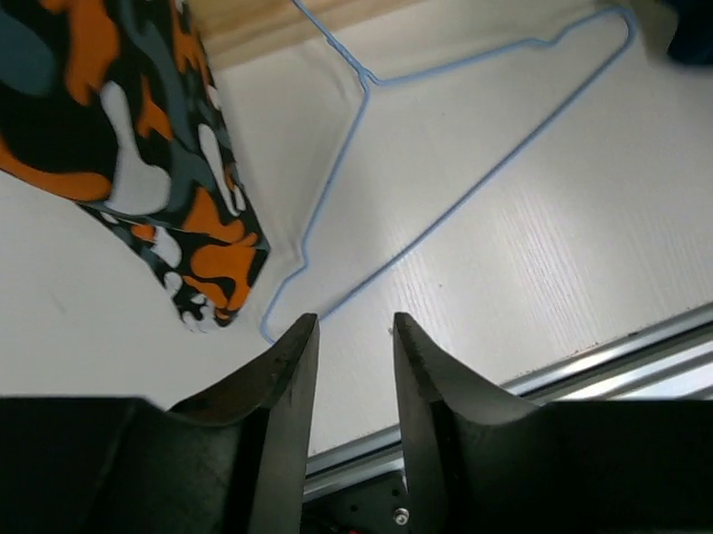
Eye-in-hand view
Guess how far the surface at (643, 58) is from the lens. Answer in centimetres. 35.5 cm
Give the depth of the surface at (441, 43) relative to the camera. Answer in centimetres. 36.0 cm
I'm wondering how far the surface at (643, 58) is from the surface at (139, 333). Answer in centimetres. 49.4 cm
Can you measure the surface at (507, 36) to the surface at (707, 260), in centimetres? 25.8 cm
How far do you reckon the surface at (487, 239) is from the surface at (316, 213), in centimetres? 14.9 cm
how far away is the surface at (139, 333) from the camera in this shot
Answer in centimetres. 39.0 cm
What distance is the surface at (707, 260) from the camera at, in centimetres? 36.7 cm
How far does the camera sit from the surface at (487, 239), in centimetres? 37.3 cm
